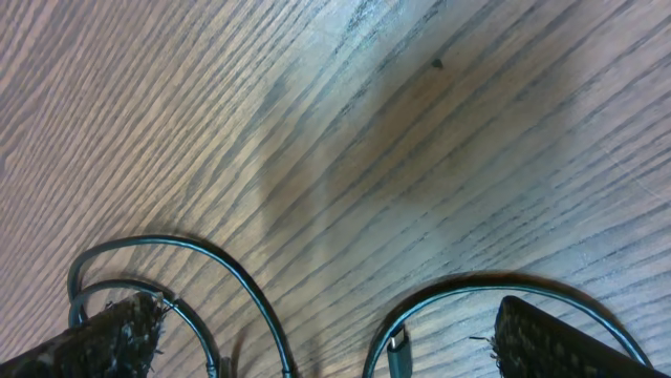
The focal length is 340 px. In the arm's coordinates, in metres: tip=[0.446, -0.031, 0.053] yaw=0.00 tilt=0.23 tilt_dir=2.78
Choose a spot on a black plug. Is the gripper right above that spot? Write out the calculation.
Black plug: pixel (399, 356)
Going straight down, the gripper lands at: (361, 223)
Gap right in the image ≈ 0.021 m
Gap up in the image ≈ -0.068 m
Image right, in the arm's axes = (cos(yaw), sin(yaw)) = (cos(0.00), sin(0.00)) = (1.000, 0.000)
Image up, in the arm's axes = (-sin(yaw), cos(yaw)) = (0.000, 1.000)
Move = gap right × image right + gap up × image up = 0.021 × (1.000, 0.000) + (-0.068) × (0.000, 1.000) = (0.021, -0.068) m
Target = tip + move = (0.446, -0.031) + (0.021, -0.068) = (0.467, -0.099) m
Distance to move = √(0.021² + (-0.068)²) = 0.071 m
Lined up (within 0.02 m)? 0.071 ≥ 0.02, so no
